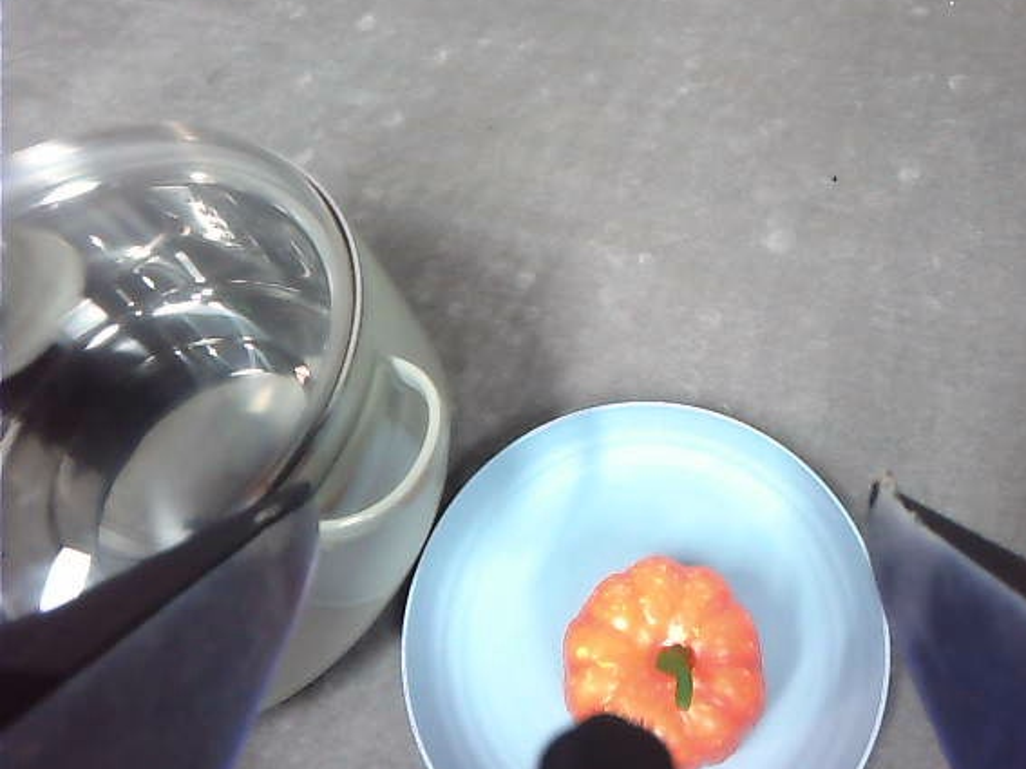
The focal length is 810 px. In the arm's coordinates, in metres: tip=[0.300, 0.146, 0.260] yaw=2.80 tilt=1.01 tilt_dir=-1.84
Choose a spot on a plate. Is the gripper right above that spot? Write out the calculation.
Plate: at (525, 585)
Going straight down, the gripper lands at: (645, 738)
Offset right in the picture ~ -0.055 m
Offset up in the picture ~ 0.073 m
Picture right, in the arm's axes = (cos(yaw), sin(yaw)) = (cos(2.80), sin(2.80)) = (-0.942, 0.335)
Picture up, in the arm's axes = (-sin(yaw), cos(yaw)) = (-0.335, -0.942)
Move = offset right * picture right + offset up * picture up = -0.055 * (-0.942, 0.335) + 0.073 * (-0.335, -0.942) = (0.027, -0.087) m
New position = tip + move = (0.300, 0.146) + (0.027, -0.087) = (0.327, 0.059) m
Distance to move = sqrt(0.027**2 + (-0.087)**2) = 0.091 m
Lined up (within 0.02 m)? 0.091 >= 0.02, so no
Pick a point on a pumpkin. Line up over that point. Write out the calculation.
Pumpkin: at (661, 661)
Going straight down, the gripper lands at: (645, 738)
Offset right in the picture ~ 0.007 m
Offset up in the picture ~ 0.025 m
Picture right, in the arm's axes = (cos(yaw), sin(yaw)) = (cos(2.80), sin(2.80)) = (-0.942, 0.335)
Picture up, in the arm's axes = (-sin(yaw), cos(yaw)) = (-0.335, -0.942)
Move = offset right * picture right + offset up * picture up = 0.007 * (-0.942, 0.335) + 0.025 * (-0.335, -0.942) = (-0.015, -0.021) m
New position = tip + move = (0.300, 0.146) + (-0.015, -0.021) = (0.285, 0.125) m
Distance to move = sqrt((-0.015)**2 + (-0.021)**2) = 0.026 m
Lined up to begin with (within 0.02 m)? 0.026 >= 0.02, so no
